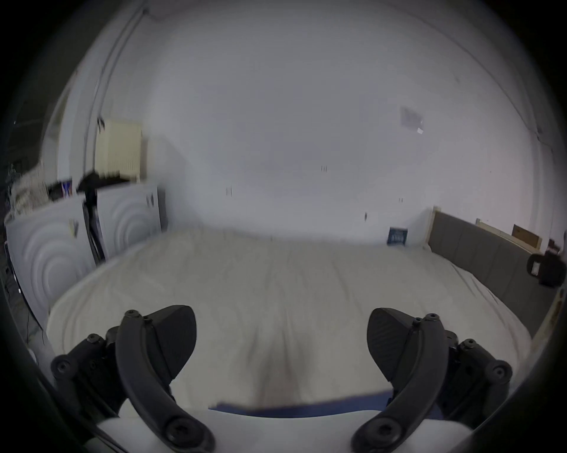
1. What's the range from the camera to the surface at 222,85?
About 0.902 m
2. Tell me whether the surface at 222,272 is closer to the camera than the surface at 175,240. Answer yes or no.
Yes
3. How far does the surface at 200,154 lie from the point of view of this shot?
About 1.083 m
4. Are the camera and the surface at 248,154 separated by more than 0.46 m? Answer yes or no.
Yes
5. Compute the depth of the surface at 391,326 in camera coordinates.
About 0.066 m
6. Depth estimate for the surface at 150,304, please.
About 0.385 m
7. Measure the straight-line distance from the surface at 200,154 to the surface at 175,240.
About 0.660 m
